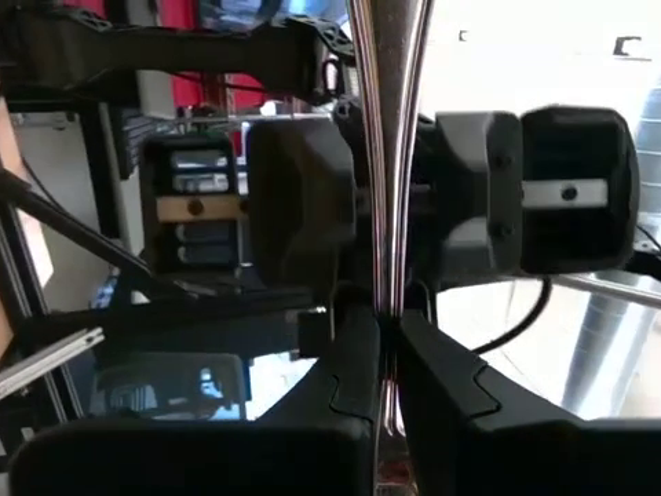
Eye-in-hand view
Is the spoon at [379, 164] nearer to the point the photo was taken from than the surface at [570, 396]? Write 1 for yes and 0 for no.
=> 1
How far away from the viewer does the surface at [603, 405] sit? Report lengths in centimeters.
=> About 206.5cm.
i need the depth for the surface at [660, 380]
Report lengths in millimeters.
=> Somewhere near 2084mm.
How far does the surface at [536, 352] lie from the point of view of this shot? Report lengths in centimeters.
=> Estimated at 289.2cm.
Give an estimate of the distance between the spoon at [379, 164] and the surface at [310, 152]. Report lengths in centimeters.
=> roughly 5.0cm
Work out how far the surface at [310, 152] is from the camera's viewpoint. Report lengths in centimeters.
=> Somewhere near 13.8cm.
